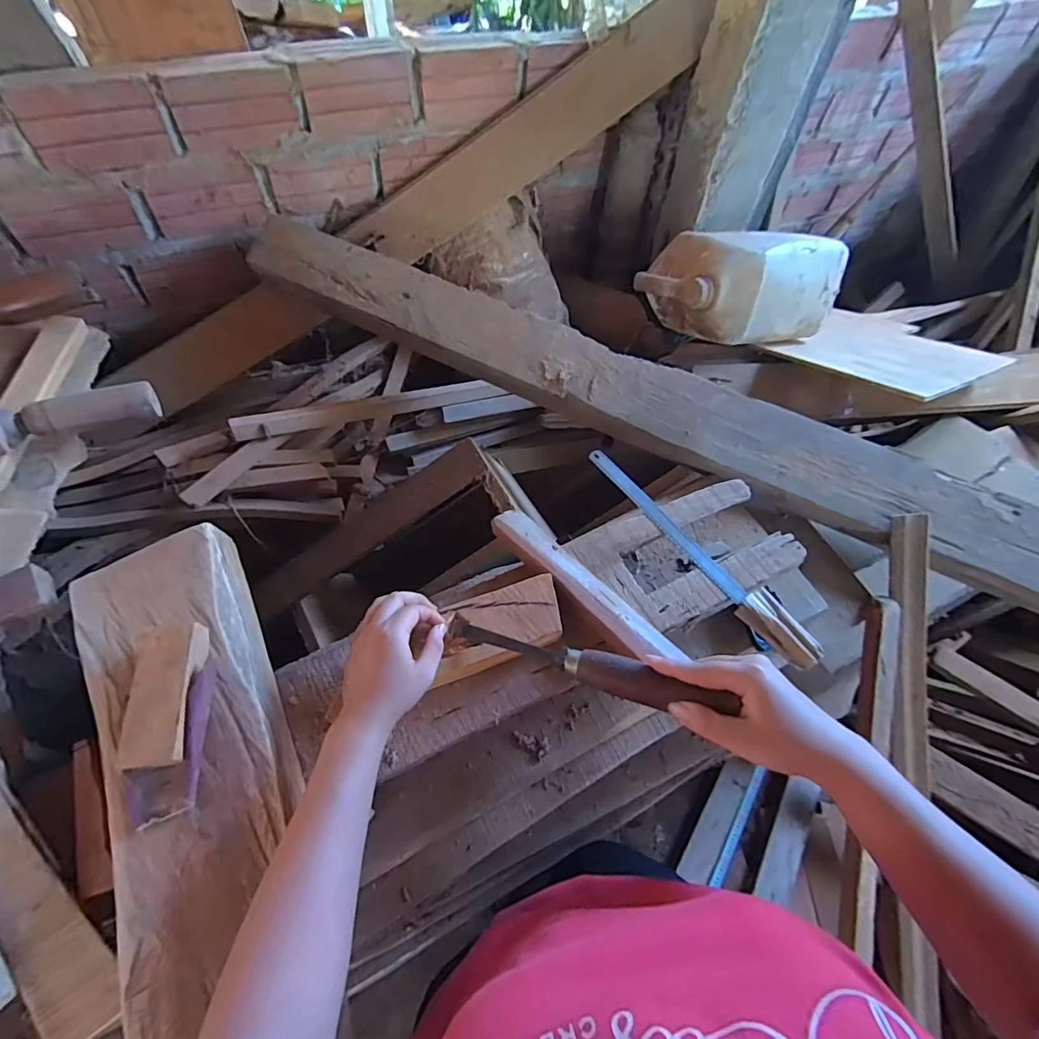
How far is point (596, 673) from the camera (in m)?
0.42
